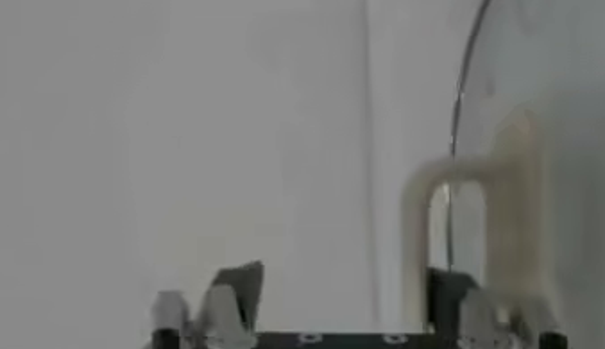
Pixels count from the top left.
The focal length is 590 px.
Pixel (423, 95) — depth? around 0.410 metres
Please give distance of pixel (15, 210) from pixel (88, 263). around 0.082 metres
what depth is pixel (142, 194) at around 0.558 metres
